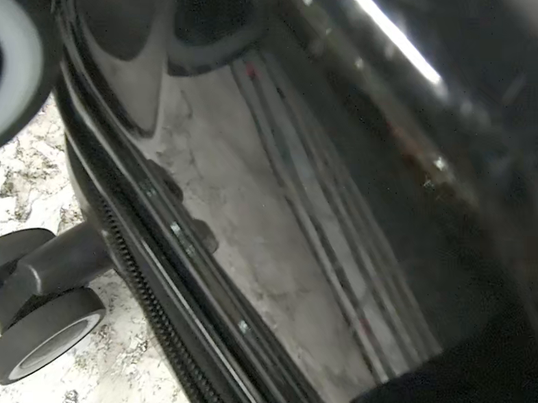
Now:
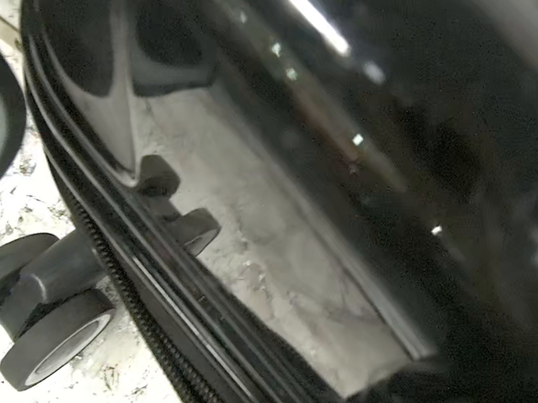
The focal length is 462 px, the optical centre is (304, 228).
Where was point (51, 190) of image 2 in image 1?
hidden
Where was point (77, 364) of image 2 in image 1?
out of view
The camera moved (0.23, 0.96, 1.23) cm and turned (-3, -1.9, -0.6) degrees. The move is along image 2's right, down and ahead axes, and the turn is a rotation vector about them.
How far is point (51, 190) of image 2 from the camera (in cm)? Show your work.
Same point in image 1: hidden, so can't triangulate
Depth ~ 28.2 cm
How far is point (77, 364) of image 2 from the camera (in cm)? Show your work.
Same point in image 1: out of view, so can't triangulate
Depth ~ 26.0 cm
